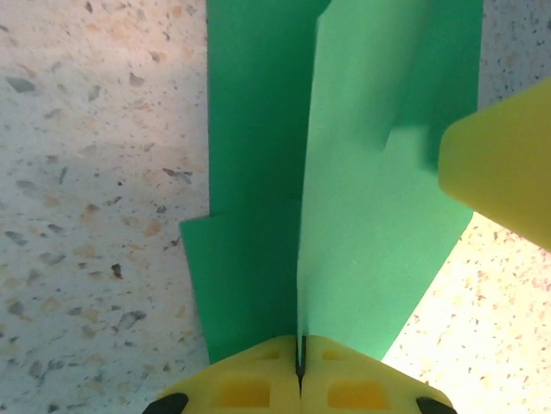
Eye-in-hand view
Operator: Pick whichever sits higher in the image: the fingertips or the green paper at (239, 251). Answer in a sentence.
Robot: The green paper at (239, 251) is higher in the image.
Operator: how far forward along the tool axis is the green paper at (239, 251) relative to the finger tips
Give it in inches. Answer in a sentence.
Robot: Ignoring sideways offset, the green paper at (239, 251) is ahead of the fingertips along the gripper's pointing direction by 0.5 inches.
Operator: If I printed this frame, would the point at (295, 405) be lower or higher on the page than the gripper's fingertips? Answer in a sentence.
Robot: In the frame, the point at (295, 405) appears lower than the gripper's fingertips.
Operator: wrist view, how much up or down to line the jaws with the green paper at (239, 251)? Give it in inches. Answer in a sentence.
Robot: To bring the jaws onto the green paper at (239, 251) vertically in the wrist view, the gripper should travel 0.9 inches up.
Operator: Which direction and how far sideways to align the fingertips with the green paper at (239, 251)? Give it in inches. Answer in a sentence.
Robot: The lateral move that lines the hand up with the green paper at (239, 251) is 0.6 inches to the left.
